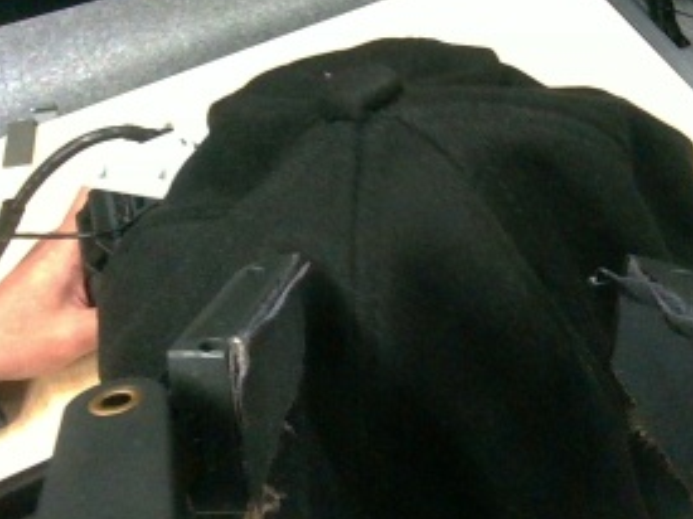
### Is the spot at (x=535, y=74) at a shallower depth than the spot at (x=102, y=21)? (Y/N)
Y

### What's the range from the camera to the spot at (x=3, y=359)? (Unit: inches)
13.3

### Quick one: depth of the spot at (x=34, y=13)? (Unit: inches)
49.2

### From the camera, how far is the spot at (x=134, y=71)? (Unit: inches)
47.4

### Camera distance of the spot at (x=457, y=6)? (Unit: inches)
19.6

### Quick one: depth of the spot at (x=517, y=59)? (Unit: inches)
18.3

